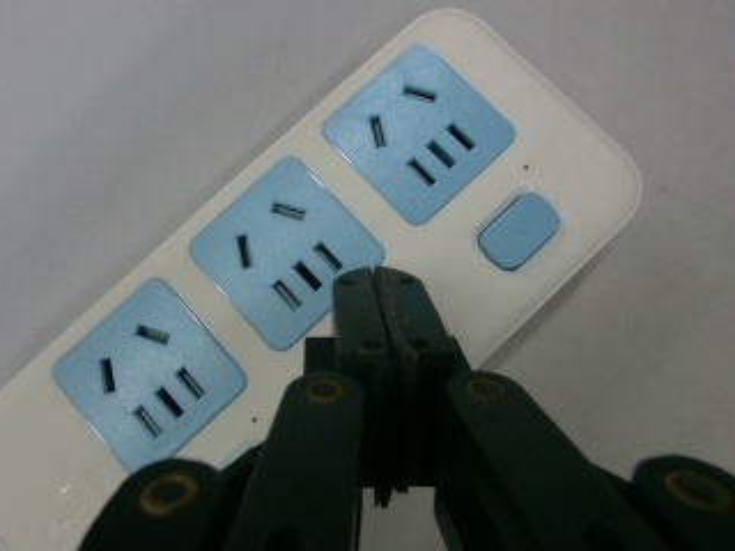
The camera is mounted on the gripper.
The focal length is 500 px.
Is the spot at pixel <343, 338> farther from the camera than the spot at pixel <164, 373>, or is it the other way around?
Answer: The spot at pixel <164, 373>
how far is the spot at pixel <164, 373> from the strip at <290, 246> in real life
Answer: 4.1 cm
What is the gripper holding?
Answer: Nothing, its jaws are closed
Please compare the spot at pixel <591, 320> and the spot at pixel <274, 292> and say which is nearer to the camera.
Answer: The spot at pixel <274, 292>
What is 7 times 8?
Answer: 56
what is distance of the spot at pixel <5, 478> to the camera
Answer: 10.7 cm
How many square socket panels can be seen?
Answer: There are three square socket panels.
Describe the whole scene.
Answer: A white power strip with blue socket panels and a blue button lies diagonally on a plain, pale grey surface. A dark gripper with closed jaws reaches in from the bottom of the photo, in front of part of the strip.
